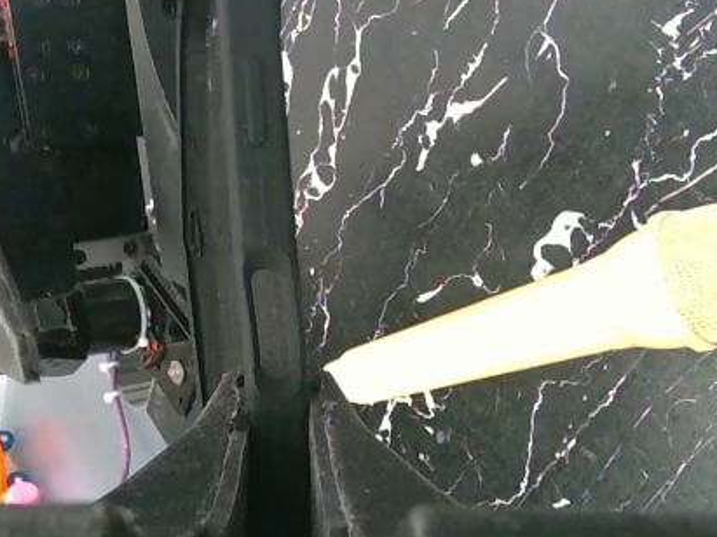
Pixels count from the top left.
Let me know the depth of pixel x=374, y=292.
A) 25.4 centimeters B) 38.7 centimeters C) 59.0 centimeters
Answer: B)
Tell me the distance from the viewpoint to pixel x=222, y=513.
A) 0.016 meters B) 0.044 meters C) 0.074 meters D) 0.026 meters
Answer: C)
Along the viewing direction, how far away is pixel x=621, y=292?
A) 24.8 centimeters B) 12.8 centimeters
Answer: A)
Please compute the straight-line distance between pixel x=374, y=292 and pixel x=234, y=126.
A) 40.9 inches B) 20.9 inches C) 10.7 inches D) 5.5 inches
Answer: C)
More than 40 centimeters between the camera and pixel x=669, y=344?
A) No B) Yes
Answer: A)
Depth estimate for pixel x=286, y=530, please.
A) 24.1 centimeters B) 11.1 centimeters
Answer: B)
